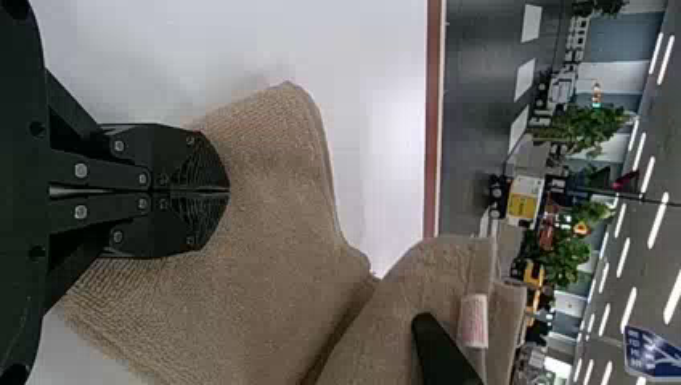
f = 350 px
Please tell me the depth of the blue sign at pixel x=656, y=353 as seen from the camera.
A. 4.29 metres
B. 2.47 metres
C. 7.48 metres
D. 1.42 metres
B
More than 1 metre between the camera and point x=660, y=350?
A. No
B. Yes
B
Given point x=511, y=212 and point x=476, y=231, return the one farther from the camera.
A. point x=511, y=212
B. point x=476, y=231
A
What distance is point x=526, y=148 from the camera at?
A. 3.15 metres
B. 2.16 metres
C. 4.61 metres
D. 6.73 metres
D
